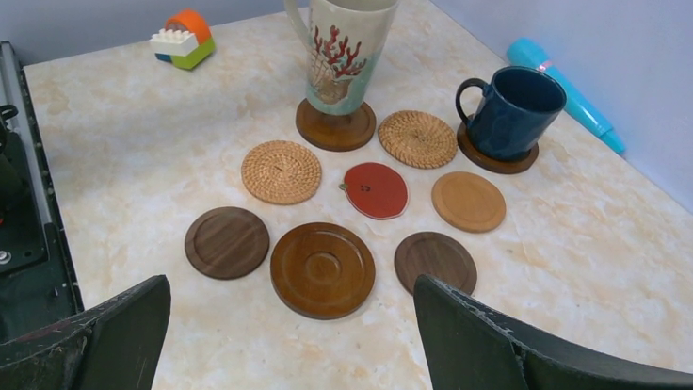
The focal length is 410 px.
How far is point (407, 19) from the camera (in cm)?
72.9
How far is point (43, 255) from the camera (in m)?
0.410
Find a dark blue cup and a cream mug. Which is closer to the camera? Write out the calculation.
Dark blue cup: at (512, 106), depth ≈ 46.9 cm
Cream mug: at (343, 37), depth ≈ 41.0 cm
Depths: 41.0 < 46.9
Closer to the camera: cream mug
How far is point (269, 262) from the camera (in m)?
0.434
